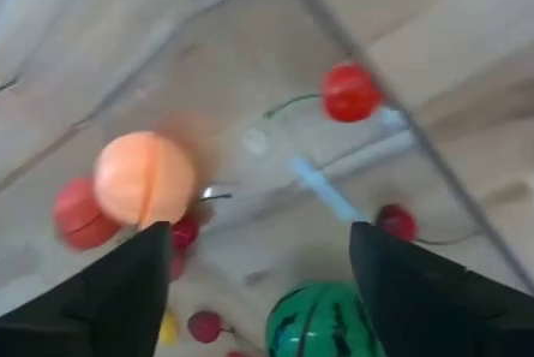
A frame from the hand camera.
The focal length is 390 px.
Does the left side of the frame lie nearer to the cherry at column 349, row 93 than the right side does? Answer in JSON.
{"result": "no"}

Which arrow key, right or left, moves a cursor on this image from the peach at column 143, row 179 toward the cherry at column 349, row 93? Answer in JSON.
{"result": "right"}

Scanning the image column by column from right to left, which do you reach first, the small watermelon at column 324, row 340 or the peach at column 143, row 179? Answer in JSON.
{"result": "the small watermelon"}

